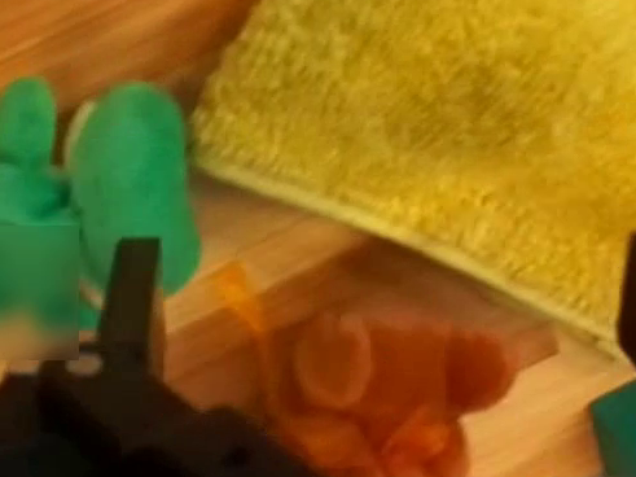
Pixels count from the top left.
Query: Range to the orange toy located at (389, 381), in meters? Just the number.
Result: 0.216
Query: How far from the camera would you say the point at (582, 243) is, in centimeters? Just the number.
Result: 23.4
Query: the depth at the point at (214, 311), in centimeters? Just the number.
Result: 22.5
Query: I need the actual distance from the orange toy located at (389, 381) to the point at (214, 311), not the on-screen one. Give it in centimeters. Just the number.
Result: 4.4
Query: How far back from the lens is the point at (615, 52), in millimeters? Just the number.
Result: 201
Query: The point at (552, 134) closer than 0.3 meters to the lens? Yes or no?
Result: yes
